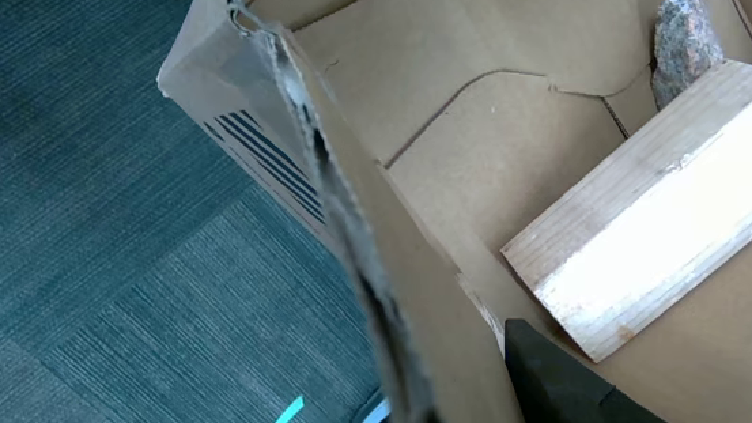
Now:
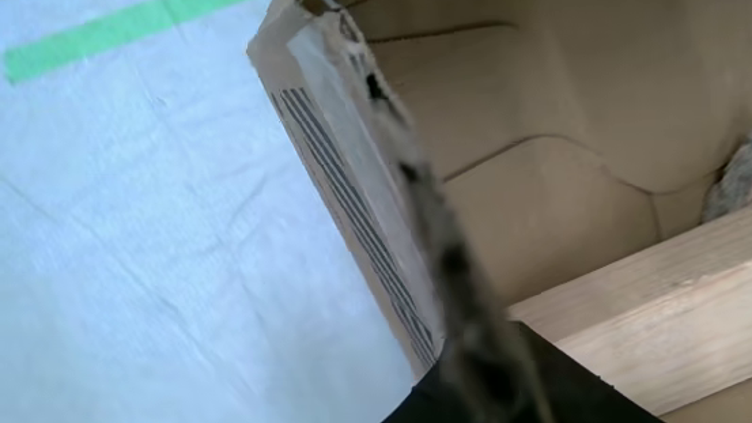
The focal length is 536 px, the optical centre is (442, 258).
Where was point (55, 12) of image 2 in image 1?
out of view
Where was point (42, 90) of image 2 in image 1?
out of view
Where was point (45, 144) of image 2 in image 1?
out of view
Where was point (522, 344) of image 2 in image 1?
on the gripper
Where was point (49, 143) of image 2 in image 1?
out of view
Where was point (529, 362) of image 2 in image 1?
on the gripper
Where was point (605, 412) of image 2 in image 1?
on the gripper
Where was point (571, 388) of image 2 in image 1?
on the gripper
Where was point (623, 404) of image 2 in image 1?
on the gripper
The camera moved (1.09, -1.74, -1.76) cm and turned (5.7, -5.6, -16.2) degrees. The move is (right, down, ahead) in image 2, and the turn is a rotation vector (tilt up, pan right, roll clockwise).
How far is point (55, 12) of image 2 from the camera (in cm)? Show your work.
Same point in image 1: out of view, so can't triangulate
Estimated depth ≈ 22.5 cm
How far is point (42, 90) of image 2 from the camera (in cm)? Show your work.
Same point in image 1: out of view, so can't triangulate
Estimated depth ≈ 22.4 cm
